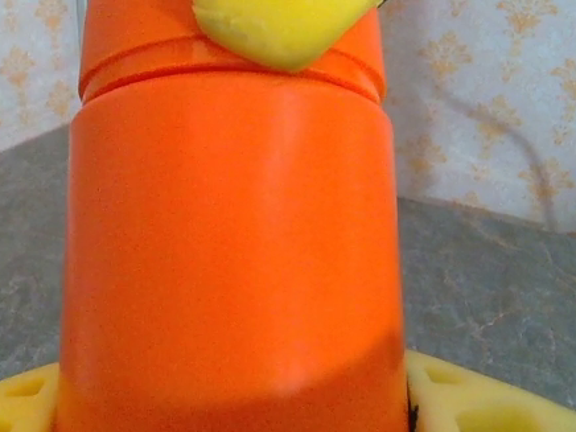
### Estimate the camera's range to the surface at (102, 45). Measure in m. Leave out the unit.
0.07

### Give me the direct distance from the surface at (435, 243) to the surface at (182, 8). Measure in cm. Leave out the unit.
51

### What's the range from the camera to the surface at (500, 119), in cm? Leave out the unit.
62

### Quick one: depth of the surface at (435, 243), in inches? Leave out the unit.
22

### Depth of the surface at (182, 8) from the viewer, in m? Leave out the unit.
0.06

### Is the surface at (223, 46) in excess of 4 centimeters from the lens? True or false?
True

